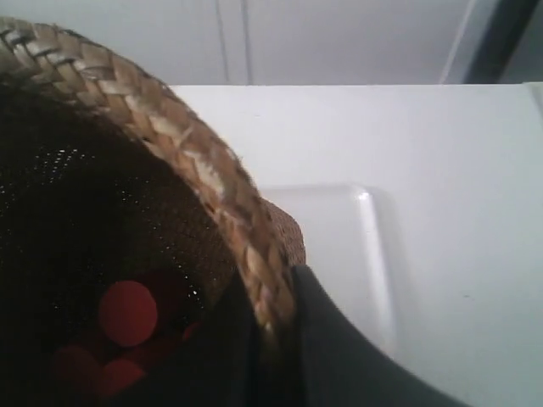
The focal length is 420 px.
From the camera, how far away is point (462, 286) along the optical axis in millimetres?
443

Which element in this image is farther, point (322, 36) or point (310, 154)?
point (322, 36)

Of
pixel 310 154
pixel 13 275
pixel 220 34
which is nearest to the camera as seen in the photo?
pixel 13 275

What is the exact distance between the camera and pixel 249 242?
0.083 meters

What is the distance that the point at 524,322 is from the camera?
1.357 feet

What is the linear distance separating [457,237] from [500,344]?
0.121 meters

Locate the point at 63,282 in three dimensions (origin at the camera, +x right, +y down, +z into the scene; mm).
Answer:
(-90, 42, 182)

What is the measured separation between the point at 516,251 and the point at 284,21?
0.563 meters

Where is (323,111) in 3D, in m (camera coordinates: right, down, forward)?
(0.081, -0.113, 0.639)

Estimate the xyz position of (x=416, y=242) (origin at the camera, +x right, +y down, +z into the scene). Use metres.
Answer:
(0.167, 0.065, 0.481)

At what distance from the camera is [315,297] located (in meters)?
0.097

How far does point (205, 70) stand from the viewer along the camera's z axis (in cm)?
84.3

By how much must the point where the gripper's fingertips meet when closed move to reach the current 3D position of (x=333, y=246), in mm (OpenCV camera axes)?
(71, 37, 363)

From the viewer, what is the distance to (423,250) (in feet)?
1.552

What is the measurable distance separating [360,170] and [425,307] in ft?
0.644

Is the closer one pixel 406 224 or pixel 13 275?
pixel 13 275

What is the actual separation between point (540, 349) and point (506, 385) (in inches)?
2.00

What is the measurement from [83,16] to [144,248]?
73.3cm

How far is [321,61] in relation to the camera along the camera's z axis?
865 mm

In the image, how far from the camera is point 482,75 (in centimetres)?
102.7

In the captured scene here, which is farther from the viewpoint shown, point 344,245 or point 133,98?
point 344,245

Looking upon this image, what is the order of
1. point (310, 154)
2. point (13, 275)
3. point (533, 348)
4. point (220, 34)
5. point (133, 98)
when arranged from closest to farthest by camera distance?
point (133, 98), point (13, 275), point (533, 348), point (310, 154), point (220, 34)

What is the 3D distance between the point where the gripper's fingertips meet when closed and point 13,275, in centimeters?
11.6

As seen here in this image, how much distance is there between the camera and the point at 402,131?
23.62 inches

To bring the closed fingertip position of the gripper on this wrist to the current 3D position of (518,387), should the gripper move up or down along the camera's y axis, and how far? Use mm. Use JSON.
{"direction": "down", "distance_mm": 149}

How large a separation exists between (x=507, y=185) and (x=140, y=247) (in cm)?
48.6

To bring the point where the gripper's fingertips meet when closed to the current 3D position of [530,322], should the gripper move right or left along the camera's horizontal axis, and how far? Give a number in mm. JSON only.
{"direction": "right", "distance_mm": 253}
